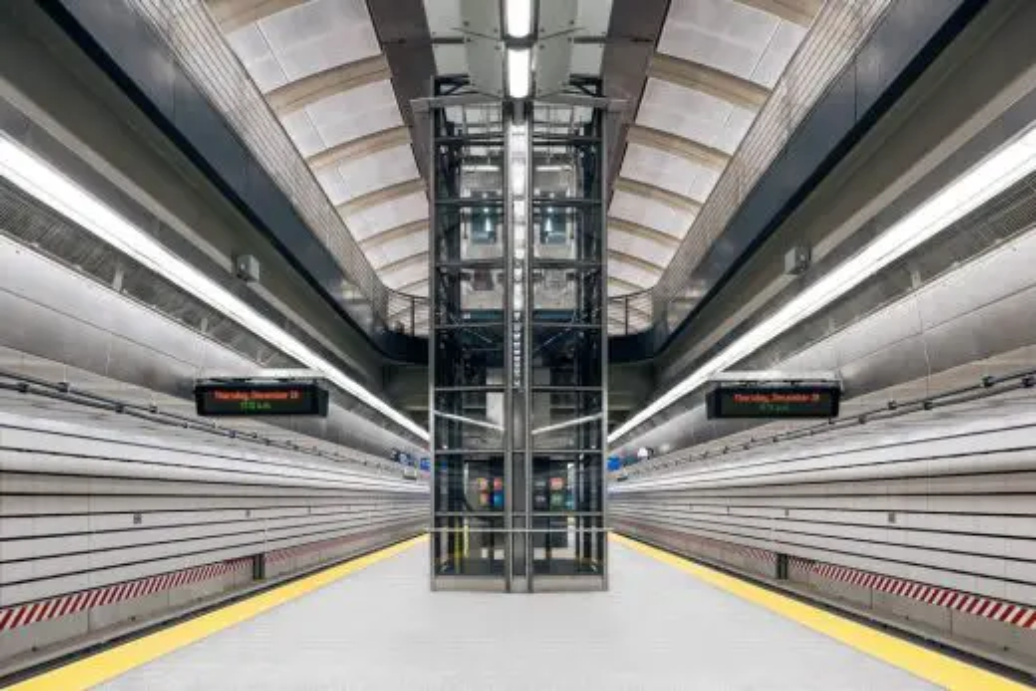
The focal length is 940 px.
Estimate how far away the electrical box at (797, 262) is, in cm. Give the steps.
Edges: (797, 245), (797, 275)
Physical size ≈ 32.5 cm
Size in pixels = 275 − 245 = 30 px
Distance from the camera = focal length × physical size ÷ size in pixels = 940 × 32.5 ÷ 30 = 1018.3 cm
